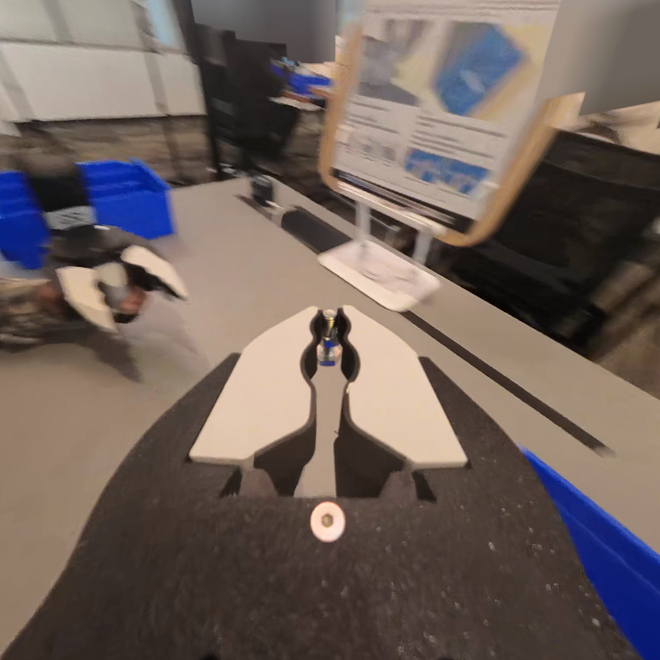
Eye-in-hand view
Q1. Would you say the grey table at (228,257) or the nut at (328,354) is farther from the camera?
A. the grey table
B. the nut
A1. A

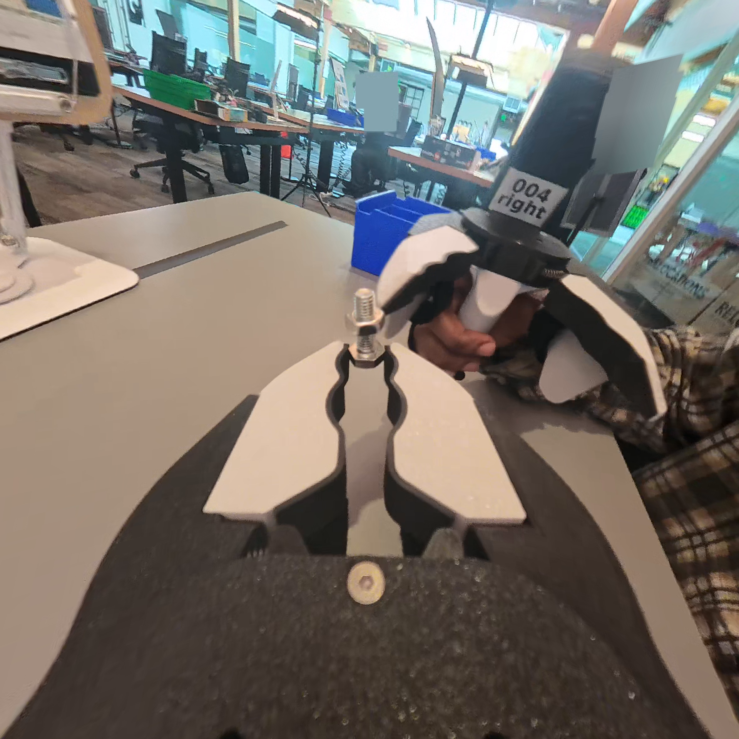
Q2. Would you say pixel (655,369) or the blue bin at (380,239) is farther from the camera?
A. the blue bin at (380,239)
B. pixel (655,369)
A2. A

